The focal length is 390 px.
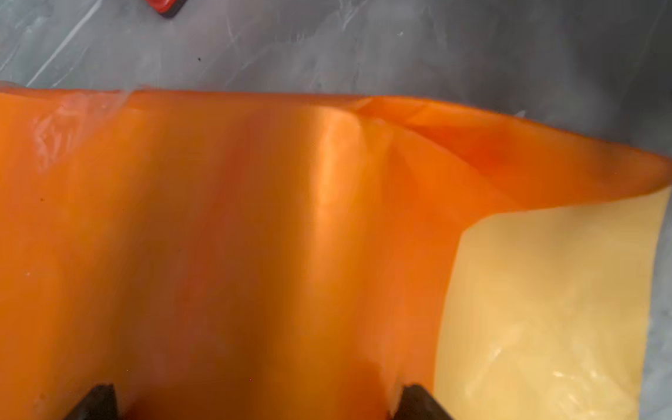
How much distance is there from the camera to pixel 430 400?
9.3 centimetres

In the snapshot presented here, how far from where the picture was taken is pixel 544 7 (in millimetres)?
153

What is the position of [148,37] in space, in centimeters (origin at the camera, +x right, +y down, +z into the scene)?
(-10.6, -9.1, 20.1)

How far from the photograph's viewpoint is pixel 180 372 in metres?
0.083

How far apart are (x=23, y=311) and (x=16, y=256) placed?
0.017 metres

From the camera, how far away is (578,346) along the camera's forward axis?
0.459 feet

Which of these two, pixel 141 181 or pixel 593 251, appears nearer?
pixel 141 181

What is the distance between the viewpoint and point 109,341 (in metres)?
0.092

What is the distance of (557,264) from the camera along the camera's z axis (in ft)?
0.471

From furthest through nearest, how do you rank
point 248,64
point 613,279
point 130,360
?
1. point 248,64
2. point 613,279
3. point 130,360

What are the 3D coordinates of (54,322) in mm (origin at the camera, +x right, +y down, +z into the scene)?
(-79, 30, 99)

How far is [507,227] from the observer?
0.147 m

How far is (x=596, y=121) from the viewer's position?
5.72 inches

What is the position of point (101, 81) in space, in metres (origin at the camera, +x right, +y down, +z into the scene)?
(-0.139, -0.071, 0.206)

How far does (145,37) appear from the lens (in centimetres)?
20.1

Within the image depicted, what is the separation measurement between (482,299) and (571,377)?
0.030 metres

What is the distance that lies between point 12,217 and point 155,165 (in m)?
0.061

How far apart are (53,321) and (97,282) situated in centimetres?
1.9

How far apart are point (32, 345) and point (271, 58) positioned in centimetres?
14.1

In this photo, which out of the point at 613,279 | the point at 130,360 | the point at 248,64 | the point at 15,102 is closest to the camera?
the point at 130,360

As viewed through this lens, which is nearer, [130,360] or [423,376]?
[130,360]

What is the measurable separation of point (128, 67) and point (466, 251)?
192 mm
